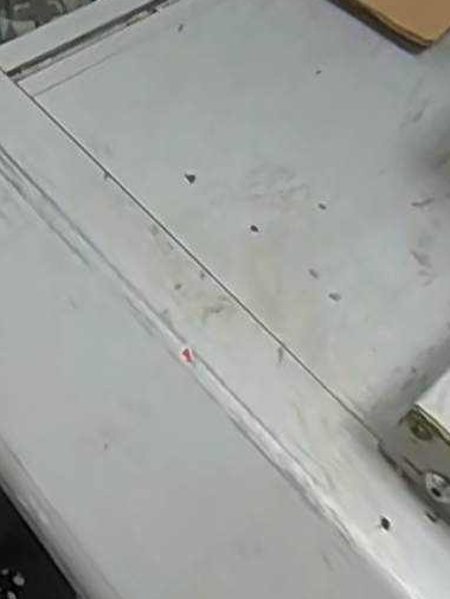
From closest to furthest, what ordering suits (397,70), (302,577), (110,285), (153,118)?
1. (302,577)
2. (110,285)
3. (153,118)
4. (397,70)

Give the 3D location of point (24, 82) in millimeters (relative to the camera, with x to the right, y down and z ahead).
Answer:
(-65, -70, 228)

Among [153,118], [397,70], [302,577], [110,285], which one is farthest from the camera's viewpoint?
[397,70]

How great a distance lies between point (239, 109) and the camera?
237mm

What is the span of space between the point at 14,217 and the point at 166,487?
8.4 cm

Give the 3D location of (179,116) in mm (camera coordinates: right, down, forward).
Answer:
(-14, -58, 230)

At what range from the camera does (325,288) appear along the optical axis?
0.209 metres

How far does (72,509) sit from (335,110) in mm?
146

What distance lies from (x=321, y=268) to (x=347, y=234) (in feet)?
0.050

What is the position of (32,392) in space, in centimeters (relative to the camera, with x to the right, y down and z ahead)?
(-5.1, 2.4, 19.7)

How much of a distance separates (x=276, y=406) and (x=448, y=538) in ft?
0.150

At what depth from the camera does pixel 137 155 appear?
21.9 cm

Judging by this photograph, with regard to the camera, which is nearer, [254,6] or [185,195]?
[185,195]

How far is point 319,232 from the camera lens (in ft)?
0.717

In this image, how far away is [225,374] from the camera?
190 millimetres

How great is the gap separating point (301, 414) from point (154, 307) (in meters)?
0.045

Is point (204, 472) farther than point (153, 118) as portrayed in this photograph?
No

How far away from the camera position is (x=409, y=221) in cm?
22.5

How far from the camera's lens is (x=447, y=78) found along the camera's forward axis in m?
0.262

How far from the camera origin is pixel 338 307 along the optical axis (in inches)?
8.13

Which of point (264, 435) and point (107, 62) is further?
point (107, 62)

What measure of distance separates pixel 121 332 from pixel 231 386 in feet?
0.103

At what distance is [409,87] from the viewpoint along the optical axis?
0.841 ft
